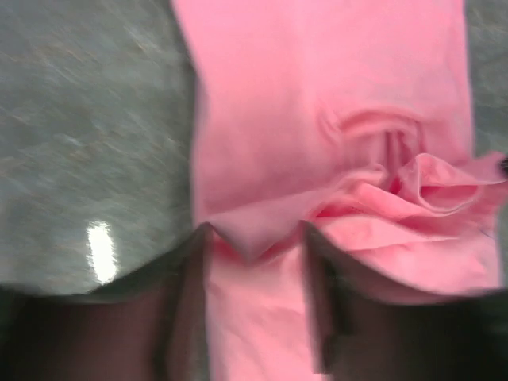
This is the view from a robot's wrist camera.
* **fingertips → the pink fabric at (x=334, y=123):** 0.10 m.
